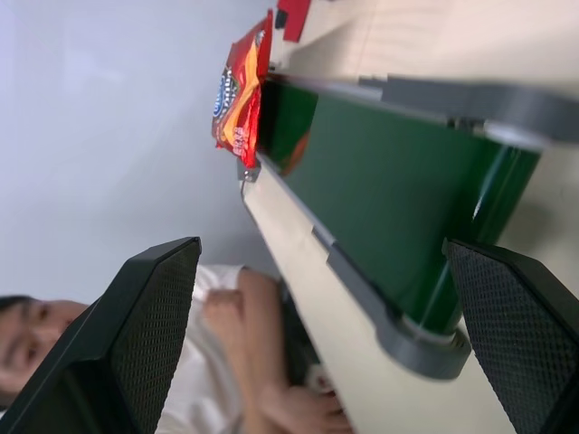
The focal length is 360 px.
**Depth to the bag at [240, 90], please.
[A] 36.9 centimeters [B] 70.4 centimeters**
A

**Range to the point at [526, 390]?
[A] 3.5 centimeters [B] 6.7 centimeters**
B

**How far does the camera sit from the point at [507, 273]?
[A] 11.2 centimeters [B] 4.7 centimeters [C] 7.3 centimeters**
C

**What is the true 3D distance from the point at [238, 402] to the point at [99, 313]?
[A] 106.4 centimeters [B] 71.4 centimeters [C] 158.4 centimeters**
B

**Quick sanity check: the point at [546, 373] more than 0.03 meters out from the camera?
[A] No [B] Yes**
B

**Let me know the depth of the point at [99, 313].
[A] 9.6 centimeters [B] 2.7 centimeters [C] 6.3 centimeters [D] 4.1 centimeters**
C

